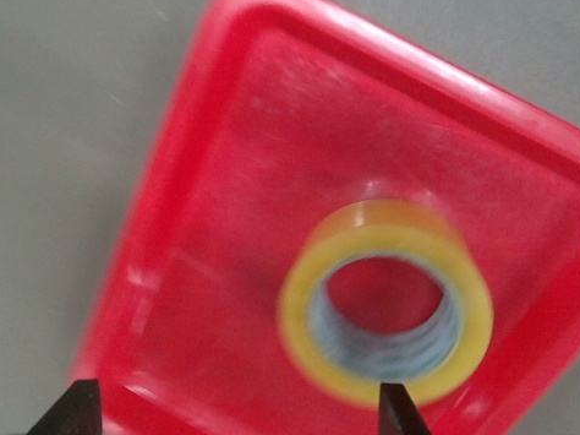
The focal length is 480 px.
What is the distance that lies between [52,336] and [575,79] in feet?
1.32

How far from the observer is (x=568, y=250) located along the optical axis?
27.9cm

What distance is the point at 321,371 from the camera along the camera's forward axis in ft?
0.91

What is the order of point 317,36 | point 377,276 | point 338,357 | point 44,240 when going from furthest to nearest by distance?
point 44,240 → point 377,276 → point 338,357 → point 317,36

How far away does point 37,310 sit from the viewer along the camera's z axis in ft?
1.21

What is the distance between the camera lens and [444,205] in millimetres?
286

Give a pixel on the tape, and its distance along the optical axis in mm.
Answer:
(308,342), 273 mm

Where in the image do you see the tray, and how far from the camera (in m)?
(236, 170), 0.301 m

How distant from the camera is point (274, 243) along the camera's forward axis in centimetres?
31.3

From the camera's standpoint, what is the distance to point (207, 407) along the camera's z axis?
36.7 centimetres

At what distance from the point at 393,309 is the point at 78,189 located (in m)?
0.23

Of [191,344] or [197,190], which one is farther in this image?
[191,344]

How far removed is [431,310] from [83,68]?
0.27m

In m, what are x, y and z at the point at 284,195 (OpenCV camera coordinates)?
(-0.004, -0.014, 0.301)

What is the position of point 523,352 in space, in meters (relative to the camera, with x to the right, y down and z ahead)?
(0.139, 0.080, 0.284)

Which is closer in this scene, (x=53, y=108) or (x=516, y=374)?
(x=516, y=374)

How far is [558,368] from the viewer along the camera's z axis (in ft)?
0.87

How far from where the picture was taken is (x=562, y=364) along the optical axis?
265 millimetres

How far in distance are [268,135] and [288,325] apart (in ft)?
0.37
